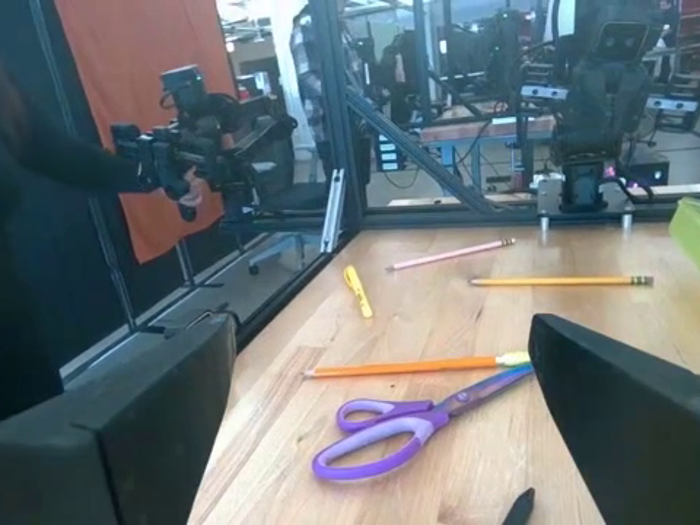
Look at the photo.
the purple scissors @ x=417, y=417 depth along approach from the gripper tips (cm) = 19
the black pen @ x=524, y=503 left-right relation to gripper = right
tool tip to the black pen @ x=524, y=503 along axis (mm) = 111
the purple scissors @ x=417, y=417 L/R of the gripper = right
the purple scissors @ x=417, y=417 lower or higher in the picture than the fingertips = lower
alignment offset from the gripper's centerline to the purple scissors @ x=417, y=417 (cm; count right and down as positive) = 4, 17
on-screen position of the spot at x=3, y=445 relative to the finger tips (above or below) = below
